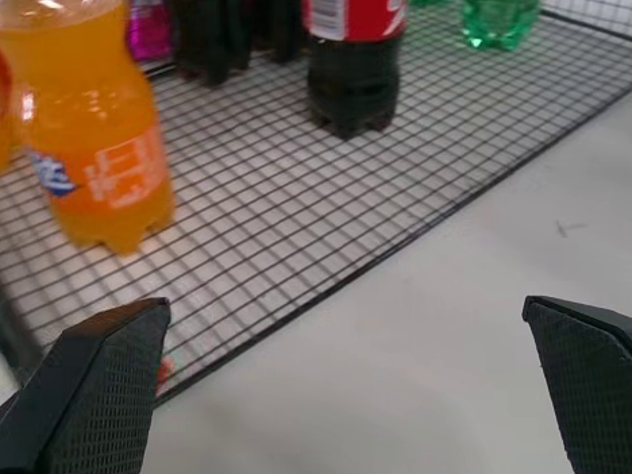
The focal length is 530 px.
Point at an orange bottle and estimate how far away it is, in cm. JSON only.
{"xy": [51, 6], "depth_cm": 19.7}
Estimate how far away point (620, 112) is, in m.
0.35
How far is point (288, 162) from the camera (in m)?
0.33
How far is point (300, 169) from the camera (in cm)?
32.1
